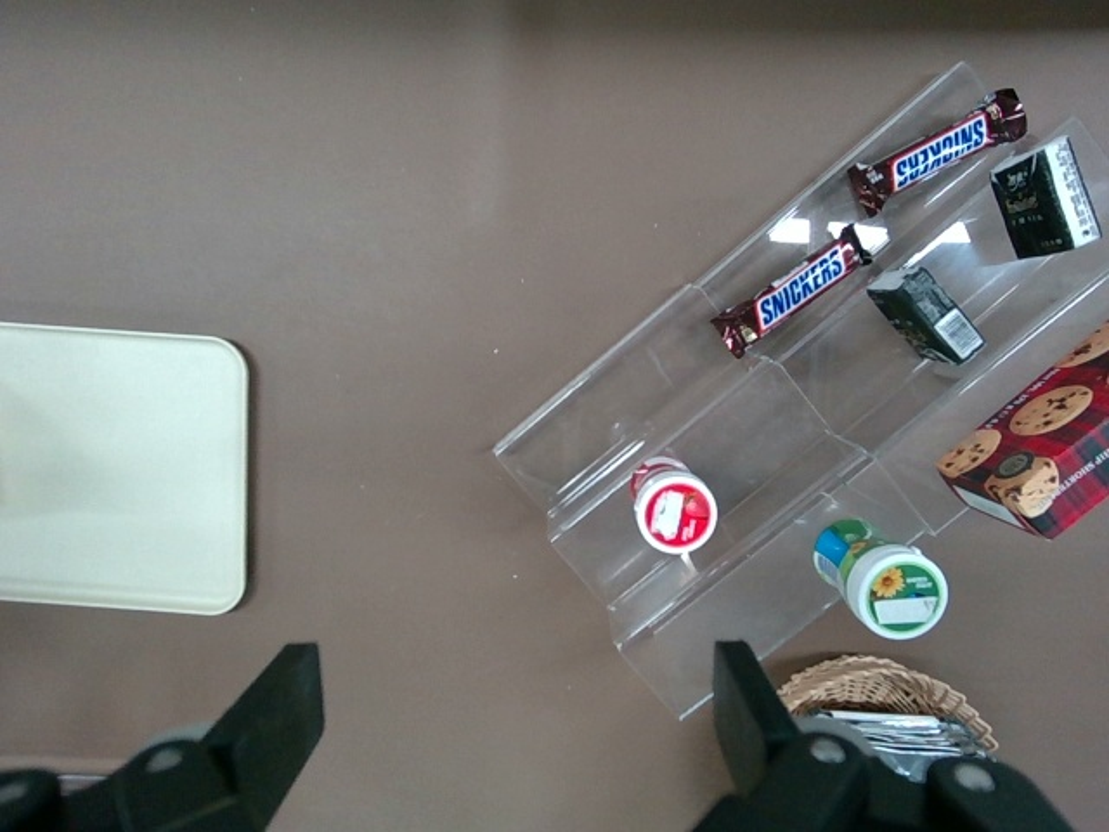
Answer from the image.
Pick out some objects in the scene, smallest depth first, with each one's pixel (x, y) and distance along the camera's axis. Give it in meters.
white jar green label: [898, 593], 0.374 m
white jar red label: [674, 510], 0.414 m
chocolate bar: [912, 300], 0.480 m
chocolate bar: [745, 323], 0.522 m
wicker basket: [848, 682], 0.594 m
clear plastic organizer: [830, 416], 0.597 m

